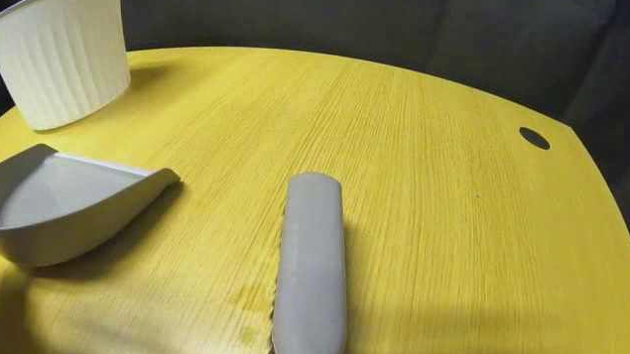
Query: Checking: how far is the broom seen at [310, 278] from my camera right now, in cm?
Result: Around 12 cm.
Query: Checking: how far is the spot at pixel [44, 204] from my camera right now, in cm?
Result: Around 19 cm.
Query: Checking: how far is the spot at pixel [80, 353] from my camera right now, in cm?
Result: Around 11 cm.
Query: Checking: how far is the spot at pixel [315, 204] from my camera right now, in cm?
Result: Around 15 cm.
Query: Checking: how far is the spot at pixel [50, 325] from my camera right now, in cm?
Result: Around 12 cm.
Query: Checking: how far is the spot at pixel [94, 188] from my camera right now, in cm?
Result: Around 21 cm.
